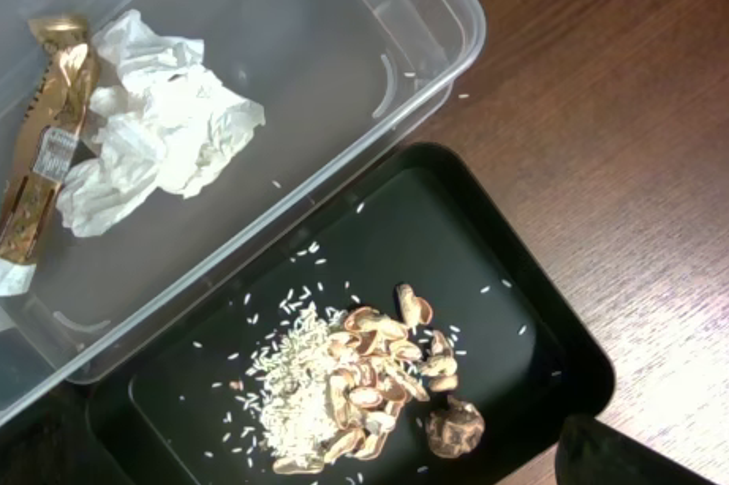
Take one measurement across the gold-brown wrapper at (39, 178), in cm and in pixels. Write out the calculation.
Real span ~ 16.9 cm
Edges: (18, 292), (70, 15)
Apparent span = sqrt((70 - 18)**2 + (292 - 15)**2) = 282 px
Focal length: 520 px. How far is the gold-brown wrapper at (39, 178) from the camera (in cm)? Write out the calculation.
Distance = focal length * real span / apparent span = 520 * 16.9 / 282 = 31.2 cm
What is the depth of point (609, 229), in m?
0.311
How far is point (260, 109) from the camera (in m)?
0.313
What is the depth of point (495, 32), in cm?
30.8
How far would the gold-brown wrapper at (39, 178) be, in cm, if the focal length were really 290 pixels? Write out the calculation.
Distance = focal length * real span / apparent span = 290 * 16.9 / 282 = 17.4 cm
